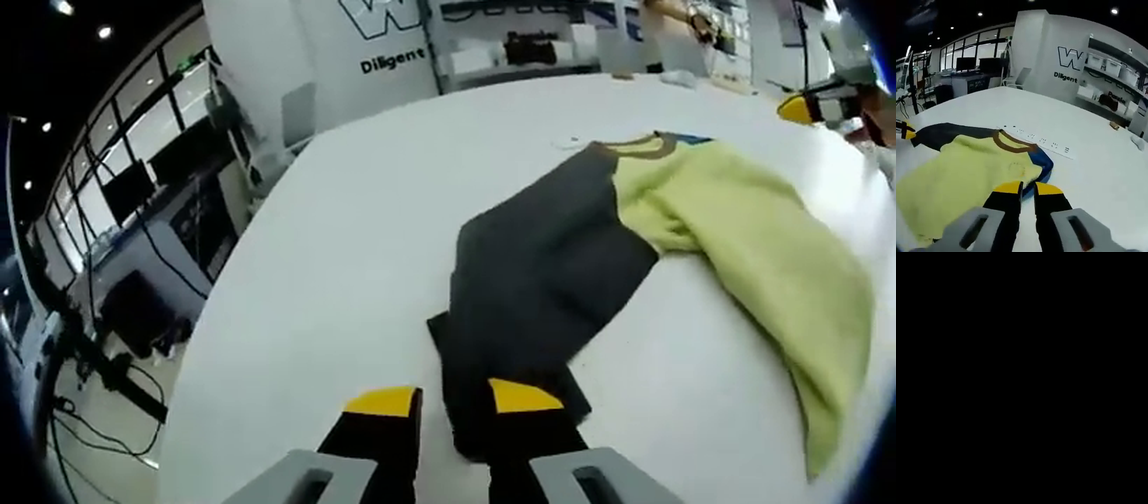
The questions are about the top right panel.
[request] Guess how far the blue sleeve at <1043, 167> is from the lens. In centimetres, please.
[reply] Close to 24.4 centimetres.
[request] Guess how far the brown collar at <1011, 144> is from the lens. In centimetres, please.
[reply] Close to 31.6 centimetres.
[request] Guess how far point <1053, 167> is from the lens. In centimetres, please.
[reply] Close to 26.1 centimetres.
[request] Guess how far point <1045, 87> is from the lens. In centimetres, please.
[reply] Close to 242.0 centimetres.
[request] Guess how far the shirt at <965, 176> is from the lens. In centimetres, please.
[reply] Close to 18.4 centimetres.
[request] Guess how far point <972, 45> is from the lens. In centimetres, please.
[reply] Close to 329.2 centimetres.
